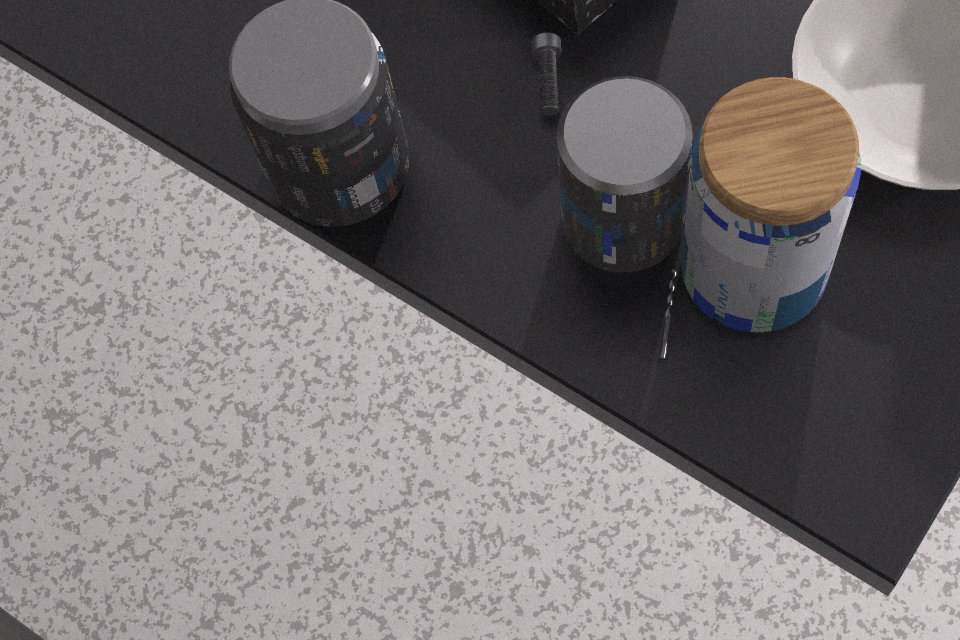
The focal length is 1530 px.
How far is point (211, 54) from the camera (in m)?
1.004
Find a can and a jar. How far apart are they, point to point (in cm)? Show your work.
Can: pixel (624, 172), depth ≈ 82.3 cm
Jar: pixel (768, 202), depth ≈ 76.1 cm
Difference across the image ≈ 6.9 cm
Depth difference = 82.3 − 76.1 = 6.2 cm
Straight-line distance = √(difference across the image² + depth difference²) = √(6.9² + 6.2²) = 9.3 cm
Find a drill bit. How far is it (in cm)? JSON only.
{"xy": [667, 318], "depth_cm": 90.3}
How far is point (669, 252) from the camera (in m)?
0.916
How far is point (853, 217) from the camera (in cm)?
92.2
